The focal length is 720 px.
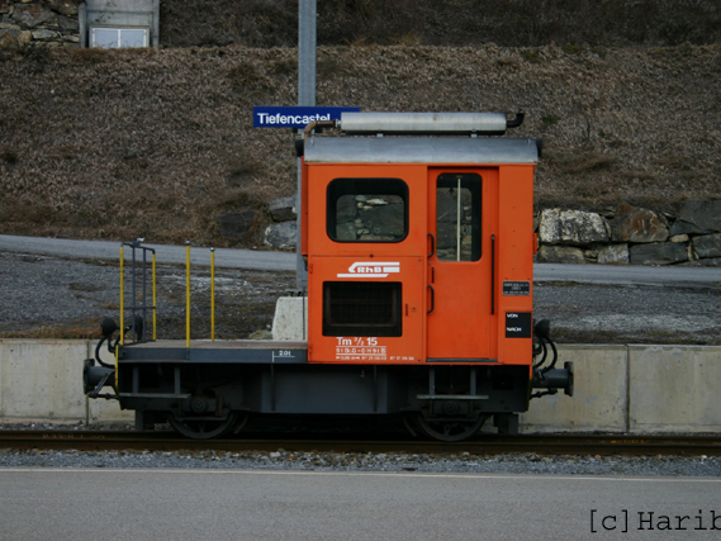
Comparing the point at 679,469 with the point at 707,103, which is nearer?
the point at 679,469

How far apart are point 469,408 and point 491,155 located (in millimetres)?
2661

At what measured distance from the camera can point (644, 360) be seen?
30.3 ft

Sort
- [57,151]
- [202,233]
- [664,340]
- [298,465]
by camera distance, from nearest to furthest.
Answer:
[298,465] < [664,340] < [202,233] < [57,151]

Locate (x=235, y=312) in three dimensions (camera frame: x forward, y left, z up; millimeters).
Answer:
(13209, 2293, -765)

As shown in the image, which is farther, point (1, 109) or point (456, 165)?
point (1, 109)

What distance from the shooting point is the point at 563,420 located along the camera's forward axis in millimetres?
9264

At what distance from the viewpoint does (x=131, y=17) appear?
37087 millimetres

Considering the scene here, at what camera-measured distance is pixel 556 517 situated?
5192mm

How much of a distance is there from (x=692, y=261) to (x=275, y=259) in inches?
503

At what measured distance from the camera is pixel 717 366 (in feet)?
30.1

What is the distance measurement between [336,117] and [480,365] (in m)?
3.96

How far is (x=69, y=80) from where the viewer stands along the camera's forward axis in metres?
32.7

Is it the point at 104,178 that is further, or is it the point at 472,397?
the point at 104,178

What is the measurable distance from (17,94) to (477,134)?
29712 mm

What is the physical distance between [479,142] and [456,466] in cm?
333

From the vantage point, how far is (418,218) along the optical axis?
7449 mm

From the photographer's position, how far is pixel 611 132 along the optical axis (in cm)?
3006

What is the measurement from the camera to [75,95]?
105 feet

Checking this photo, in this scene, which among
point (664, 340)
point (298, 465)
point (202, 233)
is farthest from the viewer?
point (202, 233)

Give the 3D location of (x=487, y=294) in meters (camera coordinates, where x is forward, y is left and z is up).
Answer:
(7.52, -1.31, -0.25)

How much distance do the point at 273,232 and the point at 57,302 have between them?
34.7 feet

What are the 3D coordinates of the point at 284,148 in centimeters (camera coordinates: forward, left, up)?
(2930, 308, 493)
